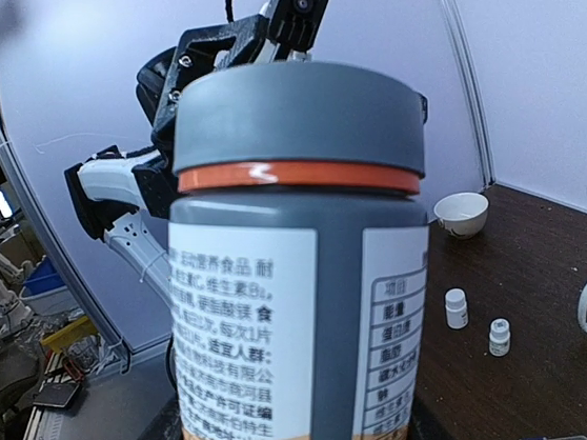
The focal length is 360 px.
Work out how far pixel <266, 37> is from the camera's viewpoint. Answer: 20.6 cm
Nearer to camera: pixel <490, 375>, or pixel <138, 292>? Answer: pixel <490, 375>
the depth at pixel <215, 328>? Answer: 5.3 cm
